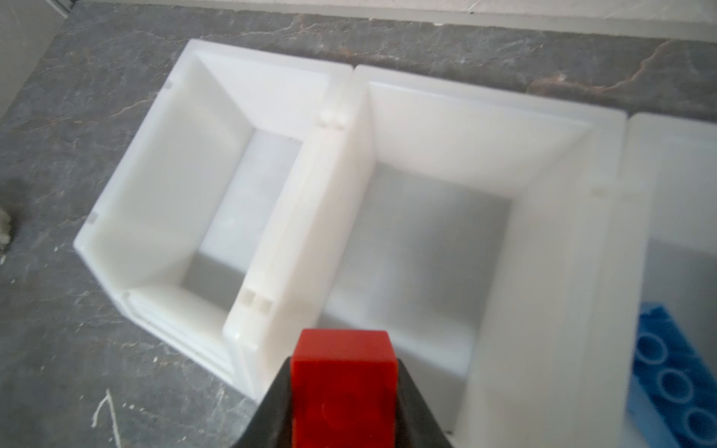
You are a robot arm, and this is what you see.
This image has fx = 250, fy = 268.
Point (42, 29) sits 14.7 in from the camera.
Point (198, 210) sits 7.7 in from the camera.
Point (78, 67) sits 12.0 in from the camera.
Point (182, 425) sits 6.9 in from the camera.
